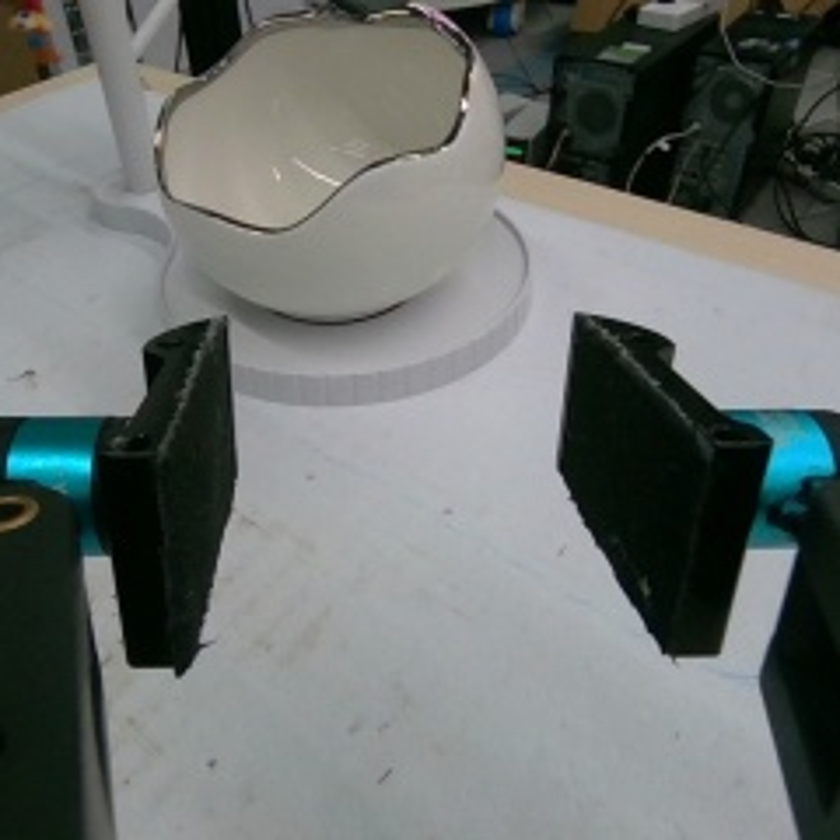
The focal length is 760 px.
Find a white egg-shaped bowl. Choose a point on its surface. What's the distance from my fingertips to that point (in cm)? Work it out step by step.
Where the fingertips would meet: pixel (398, 463), depth ≈ 11.2 cm
White egg-shaped bowl: pixel (330, 141), depth ≈ 34.3 cm
Ahead = object depth − fingertip depth = 34.3 − 11.2 = 23.1 cm
Right of the fingertips ≈ -1.2 cm
Down from the fingertips ≈ -13.2 cm
Straight-line distance = √(ahead² + right² + down²) = √(23.1² + (-1.2)² + (-13.2)²) = 26.6 cm
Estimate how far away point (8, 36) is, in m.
1.797
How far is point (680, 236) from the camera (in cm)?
38.4
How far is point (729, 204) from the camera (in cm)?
157.5
